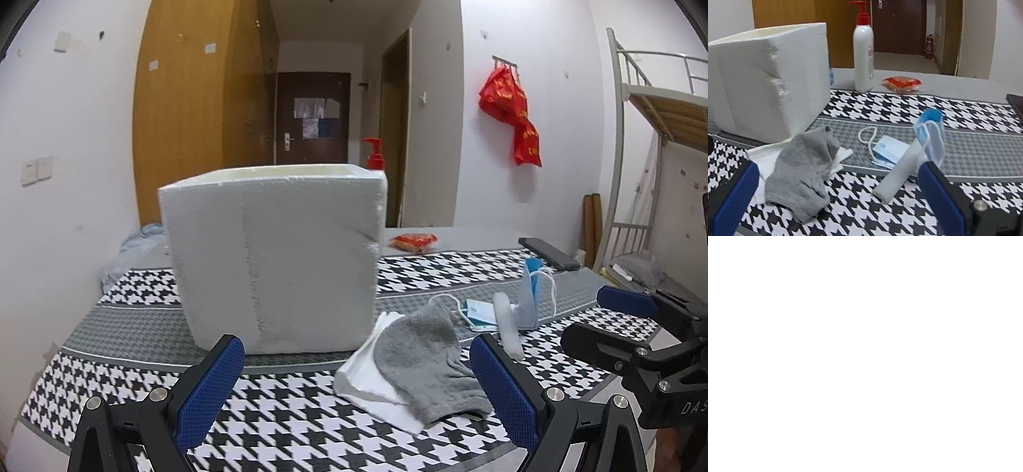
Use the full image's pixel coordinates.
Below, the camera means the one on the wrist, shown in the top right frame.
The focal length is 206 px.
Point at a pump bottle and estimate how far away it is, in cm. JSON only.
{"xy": [863, 54], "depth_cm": 41.6}
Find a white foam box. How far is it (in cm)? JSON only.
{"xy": [768, 85], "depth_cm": 24.8}
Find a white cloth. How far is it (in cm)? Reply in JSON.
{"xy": [762, 156], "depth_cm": 26.0}
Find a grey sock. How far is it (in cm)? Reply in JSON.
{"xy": [804, 171], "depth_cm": 23.4}
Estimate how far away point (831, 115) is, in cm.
37.6
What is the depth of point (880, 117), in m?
0.358
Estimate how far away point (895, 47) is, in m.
3.735
